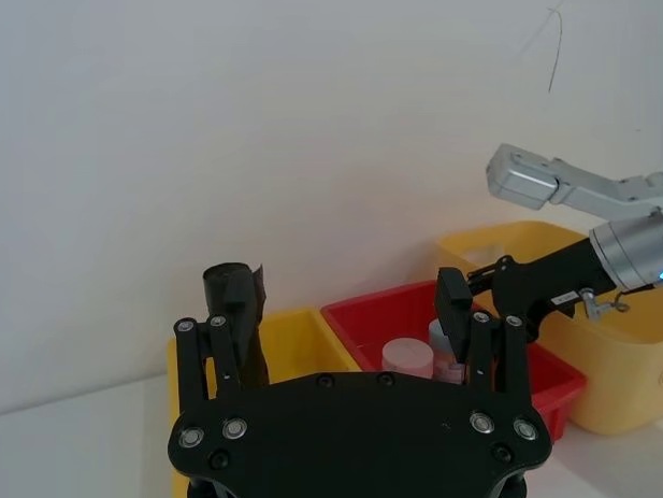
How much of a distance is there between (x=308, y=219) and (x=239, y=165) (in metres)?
0.113

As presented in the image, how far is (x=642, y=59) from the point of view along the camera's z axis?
2.092 ft

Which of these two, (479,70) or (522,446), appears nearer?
(522,446)

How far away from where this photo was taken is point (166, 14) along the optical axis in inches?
15.46

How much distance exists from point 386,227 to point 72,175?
0.379 meters

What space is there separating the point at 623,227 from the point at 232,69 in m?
0.386

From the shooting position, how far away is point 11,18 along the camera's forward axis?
0.354 m

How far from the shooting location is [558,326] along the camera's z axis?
43.7 centimetres

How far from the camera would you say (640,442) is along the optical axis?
444mm

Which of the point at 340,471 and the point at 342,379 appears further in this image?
the point at 342,379

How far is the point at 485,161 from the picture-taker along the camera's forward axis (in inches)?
24.06

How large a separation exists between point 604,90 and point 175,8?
61.4 cm

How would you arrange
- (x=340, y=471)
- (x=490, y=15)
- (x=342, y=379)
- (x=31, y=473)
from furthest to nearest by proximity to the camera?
(x=490, y=15) → (x=31, y=473) → (x=342, y=379) → (x=340, y=471)

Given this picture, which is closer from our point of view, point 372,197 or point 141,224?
point 141,224

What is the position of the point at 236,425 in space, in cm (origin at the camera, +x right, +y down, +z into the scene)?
(-2.3, 4.3, 10.4)

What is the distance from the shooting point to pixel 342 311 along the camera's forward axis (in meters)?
0.552

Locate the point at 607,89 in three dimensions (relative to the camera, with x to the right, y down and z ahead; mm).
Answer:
(422, -243, 639)

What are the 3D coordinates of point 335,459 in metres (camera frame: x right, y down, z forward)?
(0.001, 0.047, 0.095)

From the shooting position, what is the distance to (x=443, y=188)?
1.980 ft

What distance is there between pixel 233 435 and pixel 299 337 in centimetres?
43.4

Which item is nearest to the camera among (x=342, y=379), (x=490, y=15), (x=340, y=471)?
(x=340, y=471)

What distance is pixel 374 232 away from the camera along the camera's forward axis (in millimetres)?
584

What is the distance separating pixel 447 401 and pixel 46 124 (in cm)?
44.0
